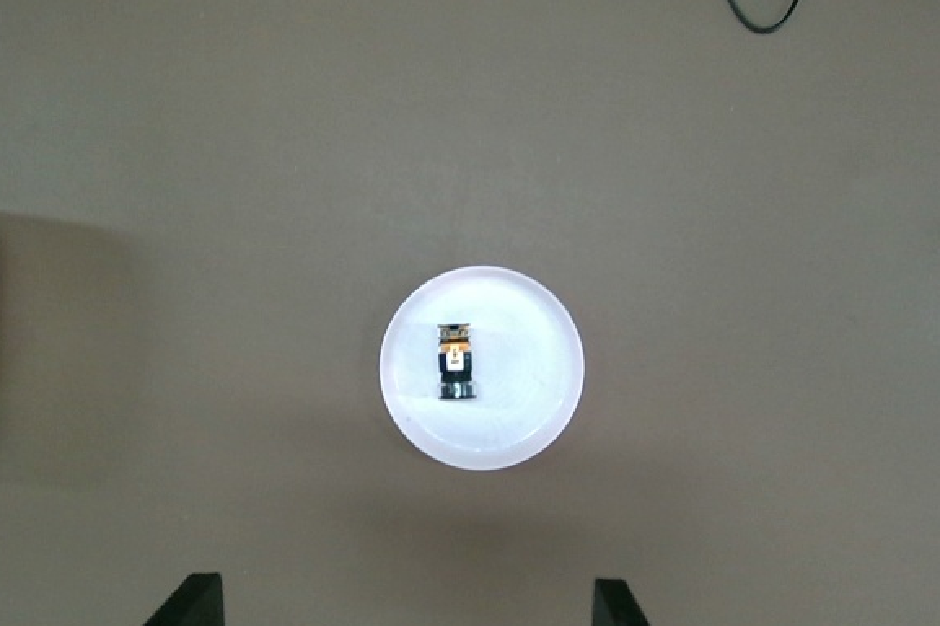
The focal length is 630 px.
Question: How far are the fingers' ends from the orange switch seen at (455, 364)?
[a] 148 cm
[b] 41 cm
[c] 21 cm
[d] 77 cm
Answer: b

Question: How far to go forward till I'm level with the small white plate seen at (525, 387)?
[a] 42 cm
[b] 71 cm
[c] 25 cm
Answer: a

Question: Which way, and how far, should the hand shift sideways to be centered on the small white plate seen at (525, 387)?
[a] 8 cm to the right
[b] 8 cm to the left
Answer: a

